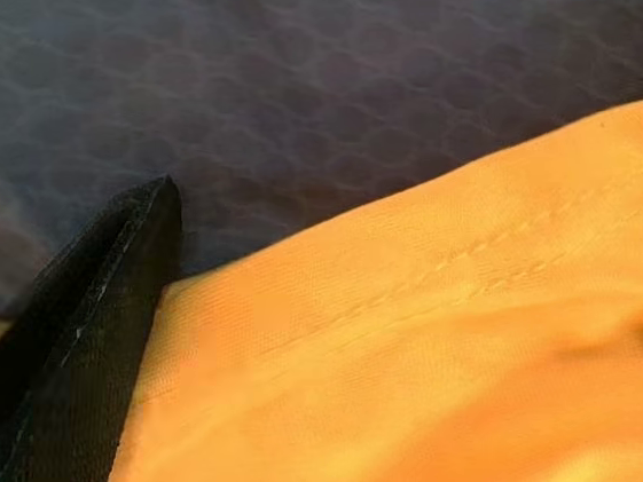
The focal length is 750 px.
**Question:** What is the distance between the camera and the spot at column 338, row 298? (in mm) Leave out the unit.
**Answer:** 124

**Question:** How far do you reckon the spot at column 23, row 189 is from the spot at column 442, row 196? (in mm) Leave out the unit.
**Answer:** 64

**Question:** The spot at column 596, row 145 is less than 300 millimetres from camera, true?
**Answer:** yep

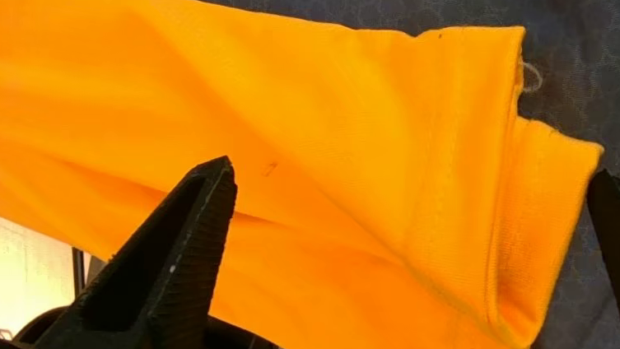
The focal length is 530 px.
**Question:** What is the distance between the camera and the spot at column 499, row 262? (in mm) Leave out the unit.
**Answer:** 139

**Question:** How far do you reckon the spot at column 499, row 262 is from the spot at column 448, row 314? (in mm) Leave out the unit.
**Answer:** 46

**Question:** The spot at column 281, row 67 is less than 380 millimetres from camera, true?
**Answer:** yep

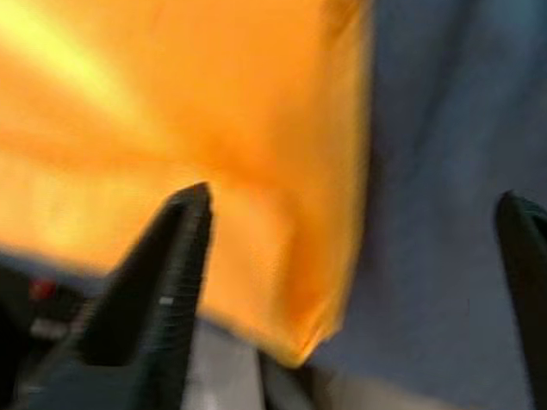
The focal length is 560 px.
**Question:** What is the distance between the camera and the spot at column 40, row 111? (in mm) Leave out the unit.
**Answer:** 182

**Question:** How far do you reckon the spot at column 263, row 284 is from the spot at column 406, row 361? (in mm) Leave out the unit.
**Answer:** 57

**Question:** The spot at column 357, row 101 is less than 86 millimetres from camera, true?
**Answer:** nope

